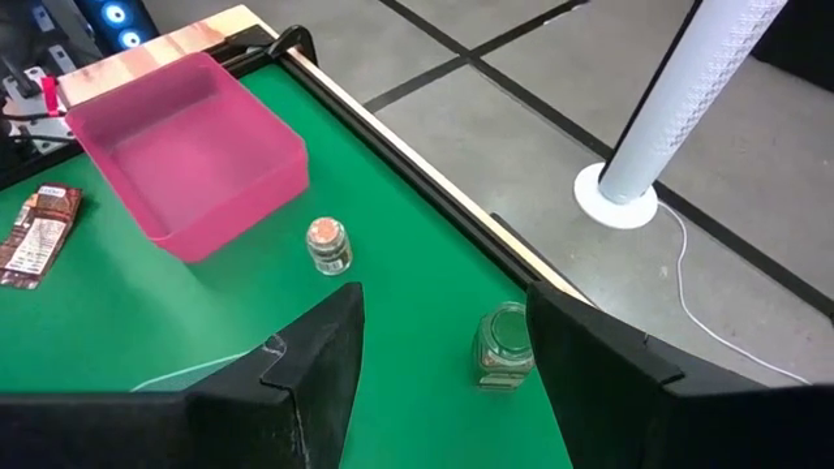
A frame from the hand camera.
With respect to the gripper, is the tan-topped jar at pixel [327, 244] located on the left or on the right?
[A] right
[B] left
[B]
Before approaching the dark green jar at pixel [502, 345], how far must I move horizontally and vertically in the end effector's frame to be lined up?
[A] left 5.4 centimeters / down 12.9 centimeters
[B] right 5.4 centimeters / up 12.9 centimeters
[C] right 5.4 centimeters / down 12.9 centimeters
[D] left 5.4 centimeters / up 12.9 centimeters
[C]
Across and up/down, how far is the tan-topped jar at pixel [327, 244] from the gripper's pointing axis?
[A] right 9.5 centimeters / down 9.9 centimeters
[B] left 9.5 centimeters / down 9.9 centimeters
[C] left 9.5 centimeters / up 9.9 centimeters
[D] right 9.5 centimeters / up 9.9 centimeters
[B]
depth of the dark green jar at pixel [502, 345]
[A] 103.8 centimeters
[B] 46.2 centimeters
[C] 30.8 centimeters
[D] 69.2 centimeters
[C]
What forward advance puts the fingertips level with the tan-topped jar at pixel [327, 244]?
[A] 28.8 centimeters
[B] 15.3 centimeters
[A]
